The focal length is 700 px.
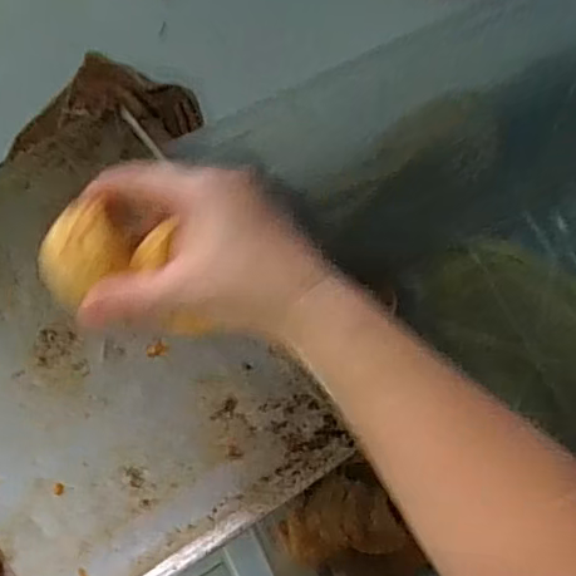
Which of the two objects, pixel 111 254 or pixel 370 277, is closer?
pixel 111 254

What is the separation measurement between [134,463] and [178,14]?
1.886 ft

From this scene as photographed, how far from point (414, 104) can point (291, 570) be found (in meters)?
0.461

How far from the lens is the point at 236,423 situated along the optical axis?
0.483m

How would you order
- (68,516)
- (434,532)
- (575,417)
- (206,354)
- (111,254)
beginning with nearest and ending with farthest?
(434,532)
(111,254)
(68,516)
(206,354)
(575,417)

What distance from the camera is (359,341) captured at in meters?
0.363

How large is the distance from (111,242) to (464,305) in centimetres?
58.5

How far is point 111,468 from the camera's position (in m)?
0.461

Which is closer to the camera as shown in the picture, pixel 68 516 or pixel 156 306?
pixel 156 306

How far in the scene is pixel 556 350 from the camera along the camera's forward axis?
0.875 meters

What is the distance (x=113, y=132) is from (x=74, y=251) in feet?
0.624

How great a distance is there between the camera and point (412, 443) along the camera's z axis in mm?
359

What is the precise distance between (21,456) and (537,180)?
72.0cm

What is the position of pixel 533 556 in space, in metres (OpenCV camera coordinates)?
(0.118, 0.130, 0.334)

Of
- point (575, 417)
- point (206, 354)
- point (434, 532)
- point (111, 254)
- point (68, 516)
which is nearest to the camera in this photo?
point (434, 532)

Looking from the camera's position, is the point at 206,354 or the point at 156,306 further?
the point at 206,354

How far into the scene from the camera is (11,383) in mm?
482

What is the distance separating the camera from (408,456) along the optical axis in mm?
361

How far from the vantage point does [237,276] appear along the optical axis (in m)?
0.377

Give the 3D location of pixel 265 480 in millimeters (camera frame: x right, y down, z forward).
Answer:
(-16, 132, 464)

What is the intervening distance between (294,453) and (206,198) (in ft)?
0.618

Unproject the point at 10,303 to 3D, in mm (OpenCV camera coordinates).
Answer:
(-207, 12, 506)

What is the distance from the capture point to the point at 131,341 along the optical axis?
1.636 ft
